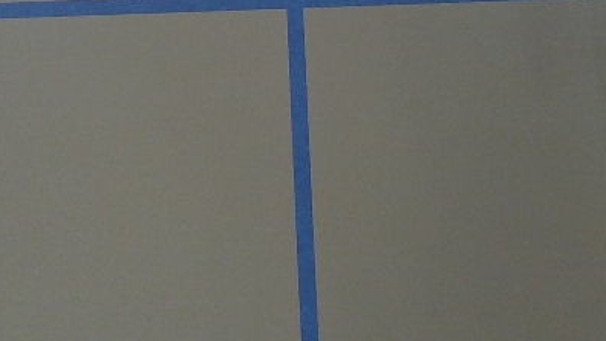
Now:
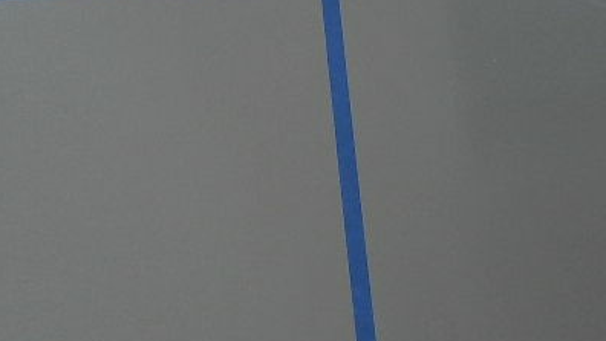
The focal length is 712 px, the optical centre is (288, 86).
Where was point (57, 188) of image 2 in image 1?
[33, 201]
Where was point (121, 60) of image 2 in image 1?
[96, 82]
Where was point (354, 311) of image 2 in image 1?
[301, 325]
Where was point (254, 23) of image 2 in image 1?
[223, 50]
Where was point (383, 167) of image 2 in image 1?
[336, 193]
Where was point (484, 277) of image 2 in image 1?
[424, 299]
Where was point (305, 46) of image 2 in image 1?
[269, 74]
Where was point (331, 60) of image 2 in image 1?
[293, 89]
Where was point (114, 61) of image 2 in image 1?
[89, 83]
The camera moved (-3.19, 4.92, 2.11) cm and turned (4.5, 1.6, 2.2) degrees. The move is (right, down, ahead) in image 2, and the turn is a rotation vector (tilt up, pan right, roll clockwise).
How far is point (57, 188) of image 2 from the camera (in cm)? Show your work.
Match in image 1: (33, 201)
Lens distortion: small
With the camera's turn undone = (33, 201) rotated by (-4.5, -1.6, -2.2) degrees = (12, 271)
Disparity in y = 271 − 188 = 83 px
Pixels from centre = 271 − 86 = 185 px
Depth = (focal length × move down − pixels from centre × move ahead) / disparity = (712 × 4.92 − 185 × 2.11) / 83 = (3503.04 − 390.35) / 83 = 3112.69 / 83 = 37.5 cm
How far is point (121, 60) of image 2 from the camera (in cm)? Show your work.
Match in image 1: (96, 82)
Lens distortion: small
With the camera's turn undone = (96, 82) rotated by (-4.5, -1.6, -2.2) degrees = (75, 146)
Disparity in y = 146 − 60 = 86 px
Pixels from centre = 146 − 86 = 60 px
Depth = (focal length × move down − pixels from centre × move ahead) / disparity = (712 × 4.92 − 60 × 2.11) / 86 = (3503.04 − 126.6) / 86 = 3376.44 / 86 = 39.3 cm
